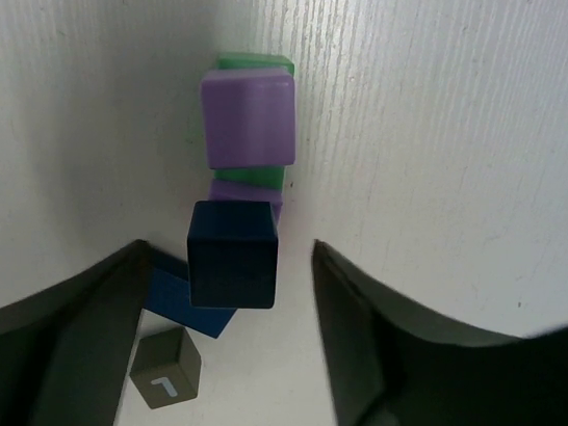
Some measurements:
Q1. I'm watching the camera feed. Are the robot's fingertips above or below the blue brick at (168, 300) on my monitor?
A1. Above

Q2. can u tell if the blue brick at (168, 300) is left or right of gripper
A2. Left

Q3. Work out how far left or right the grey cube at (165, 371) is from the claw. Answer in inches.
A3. 1.5 inches to the left

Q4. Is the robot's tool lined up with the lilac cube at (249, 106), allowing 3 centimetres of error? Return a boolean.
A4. False

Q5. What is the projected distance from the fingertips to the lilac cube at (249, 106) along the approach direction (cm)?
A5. 2.3 centimetres

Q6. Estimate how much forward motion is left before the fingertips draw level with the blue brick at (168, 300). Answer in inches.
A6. 0.6 inches

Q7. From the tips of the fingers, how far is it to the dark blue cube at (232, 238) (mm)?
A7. 17 millimetres

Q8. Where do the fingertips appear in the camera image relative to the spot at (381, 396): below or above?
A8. Above

